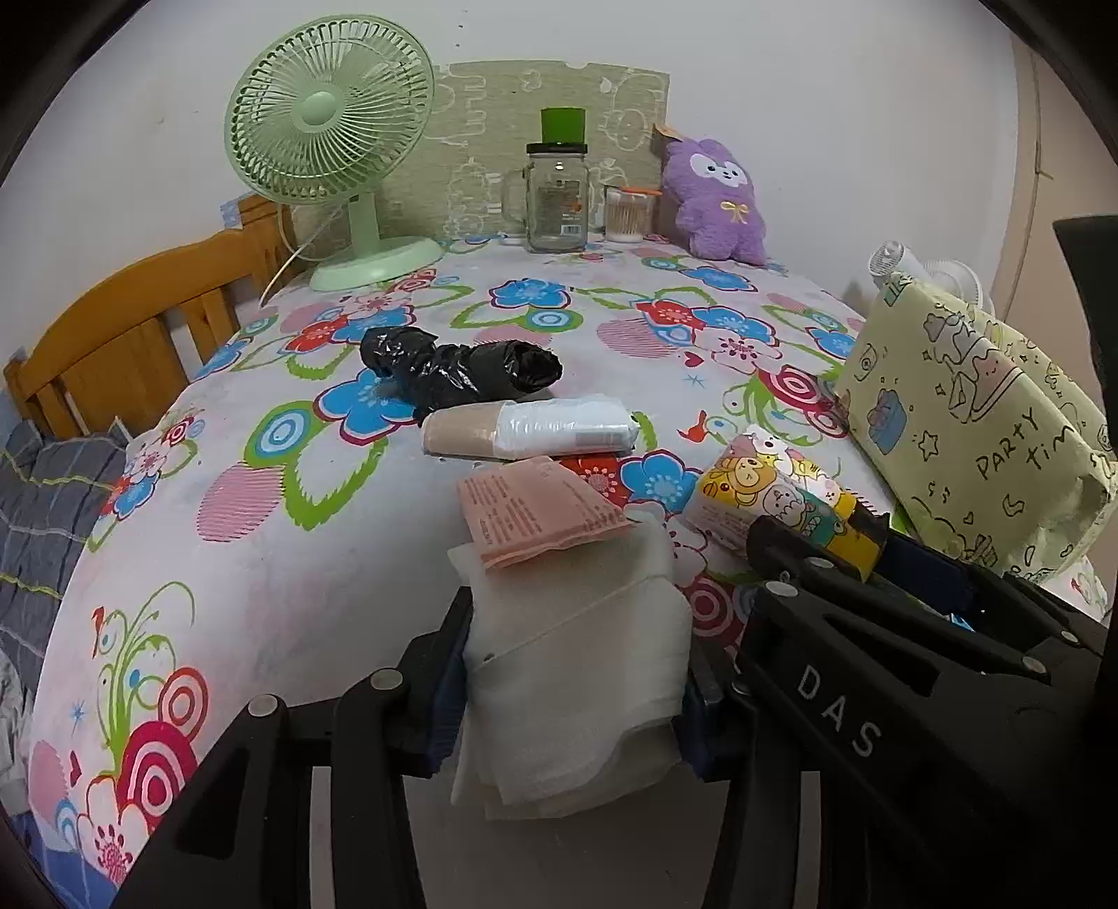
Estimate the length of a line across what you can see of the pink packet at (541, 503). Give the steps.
Real size ≈ 3.8 cm
Edge pixels: (467, 524), (594, 489)
Size in the image = √((594 - 467)² + (524 - 489)²) = 132 px
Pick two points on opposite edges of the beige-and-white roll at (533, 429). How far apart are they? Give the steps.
Real size ≈ 9.7 cm
Edge pixels: (421, 436), (635, 423)
Size in the image = √((635 - 421)² + (436 - 423)²) = 214 px
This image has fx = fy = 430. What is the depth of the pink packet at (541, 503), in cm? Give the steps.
Depth = focal length × real size / size in the image = 430 × 3.8 / 132 = 12.4 cm
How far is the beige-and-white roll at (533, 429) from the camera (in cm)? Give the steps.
Depth = focal length × real size / size in the image = 430 × 9.7 / 214 = 19.5 cm
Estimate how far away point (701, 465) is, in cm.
19.5
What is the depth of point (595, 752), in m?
0.077
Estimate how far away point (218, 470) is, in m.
0.189
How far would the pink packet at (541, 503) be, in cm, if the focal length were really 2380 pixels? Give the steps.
Depth = focal length × real size / size in the image = 2380 × 3.8 / 132 = 68.5 cm
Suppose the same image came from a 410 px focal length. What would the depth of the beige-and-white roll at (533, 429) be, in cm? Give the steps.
Depth = focal length × real size / size in the image = 410 × 9.7 / 214 = 18.6 cm
